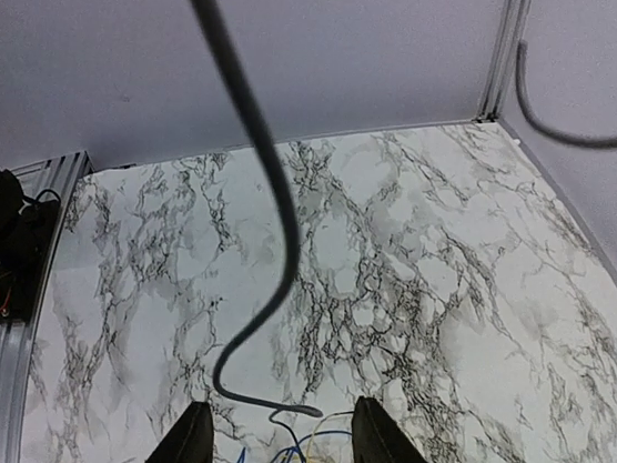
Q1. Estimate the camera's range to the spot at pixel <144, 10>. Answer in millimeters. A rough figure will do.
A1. around 424 mm

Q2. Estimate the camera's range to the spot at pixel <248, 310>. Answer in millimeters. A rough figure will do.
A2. around 378 mm

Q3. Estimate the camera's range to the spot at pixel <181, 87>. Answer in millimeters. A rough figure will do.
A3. around 527 mm

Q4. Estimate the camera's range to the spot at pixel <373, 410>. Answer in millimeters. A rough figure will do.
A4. around 86 mm

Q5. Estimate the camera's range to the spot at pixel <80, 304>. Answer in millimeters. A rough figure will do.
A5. around 375 mm

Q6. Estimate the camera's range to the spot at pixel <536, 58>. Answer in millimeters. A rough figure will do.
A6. around 495 mm

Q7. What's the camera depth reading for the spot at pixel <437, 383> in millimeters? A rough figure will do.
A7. around 325 mm

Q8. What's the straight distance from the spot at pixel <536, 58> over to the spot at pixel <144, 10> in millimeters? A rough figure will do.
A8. around 591 mm

